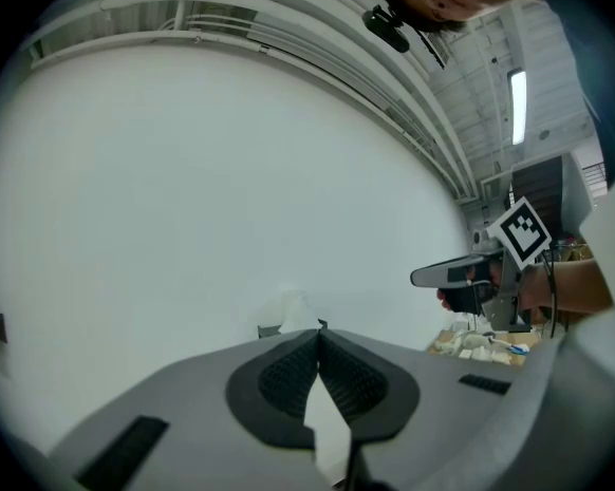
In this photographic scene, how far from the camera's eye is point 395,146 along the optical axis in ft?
3.743

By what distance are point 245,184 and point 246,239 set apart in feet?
0.566

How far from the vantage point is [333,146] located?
0.705 m

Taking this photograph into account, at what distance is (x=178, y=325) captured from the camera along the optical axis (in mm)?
294

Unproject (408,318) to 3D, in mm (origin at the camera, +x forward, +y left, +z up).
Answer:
(711, -538, -387)

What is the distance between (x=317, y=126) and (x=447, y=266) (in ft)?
2.714

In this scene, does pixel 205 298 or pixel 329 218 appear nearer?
pixel 205 298

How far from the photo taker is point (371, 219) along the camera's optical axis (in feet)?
2.332

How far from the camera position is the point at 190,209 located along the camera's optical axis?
36.7cm

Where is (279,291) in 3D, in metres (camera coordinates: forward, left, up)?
(0.438, 0.080, -0.132)

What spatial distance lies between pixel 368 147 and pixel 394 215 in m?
0.466

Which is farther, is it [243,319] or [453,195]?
[453,195]

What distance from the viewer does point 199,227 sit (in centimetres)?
37.0

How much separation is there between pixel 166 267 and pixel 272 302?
0.285 meters

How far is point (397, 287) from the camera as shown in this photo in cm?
70.7

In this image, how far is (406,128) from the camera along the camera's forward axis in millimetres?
1217

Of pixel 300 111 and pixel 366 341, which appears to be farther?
pixel 300 111

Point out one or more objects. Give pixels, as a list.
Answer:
- pale roll (291,306)
